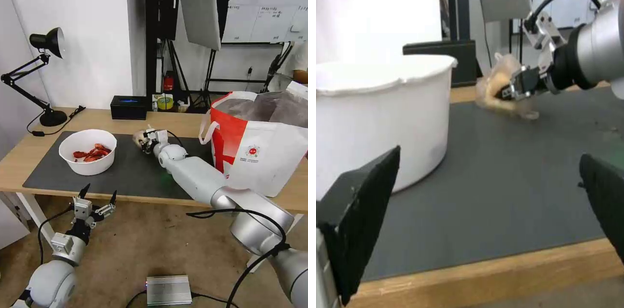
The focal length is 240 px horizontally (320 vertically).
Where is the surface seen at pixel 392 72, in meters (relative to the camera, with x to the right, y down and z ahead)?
(-0.130, -0.103, 0.396)

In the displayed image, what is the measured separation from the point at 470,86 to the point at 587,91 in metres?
0.312

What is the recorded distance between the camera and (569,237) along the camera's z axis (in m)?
0.192

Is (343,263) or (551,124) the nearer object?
(343,263)

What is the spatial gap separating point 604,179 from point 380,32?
77.6 centimetres

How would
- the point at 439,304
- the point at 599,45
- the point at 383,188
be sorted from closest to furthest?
1. the point at 383,188
2. the point at 439,304
3. the point at 599,45

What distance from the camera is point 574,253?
0.590 ft

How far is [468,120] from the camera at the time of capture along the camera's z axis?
0.438 meters

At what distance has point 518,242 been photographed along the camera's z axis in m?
0.191

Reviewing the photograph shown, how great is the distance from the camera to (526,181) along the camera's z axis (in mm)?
262

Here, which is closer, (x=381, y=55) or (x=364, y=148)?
(x=364, y=148)

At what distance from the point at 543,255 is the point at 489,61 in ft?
9.751

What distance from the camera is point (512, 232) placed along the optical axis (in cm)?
20.0

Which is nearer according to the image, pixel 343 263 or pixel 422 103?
pixel 343 263

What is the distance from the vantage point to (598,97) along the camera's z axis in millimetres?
510

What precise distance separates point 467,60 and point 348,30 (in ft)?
1.240

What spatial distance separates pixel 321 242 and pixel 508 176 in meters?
0.219

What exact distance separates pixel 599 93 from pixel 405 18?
0.574 metres

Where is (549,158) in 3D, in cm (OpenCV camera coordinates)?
(10.2, 0.4, 30.3)

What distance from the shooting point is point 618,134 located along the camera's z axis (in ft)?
1.147

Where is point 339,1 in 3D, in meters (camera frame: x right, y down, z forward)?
(-0.387, -0.339, 0.702)

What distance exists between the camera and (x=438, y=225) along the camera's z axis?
211 mm

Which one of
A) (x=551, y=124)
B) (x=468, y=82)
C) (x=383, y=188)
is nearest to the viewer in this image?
(x=383, y=188)
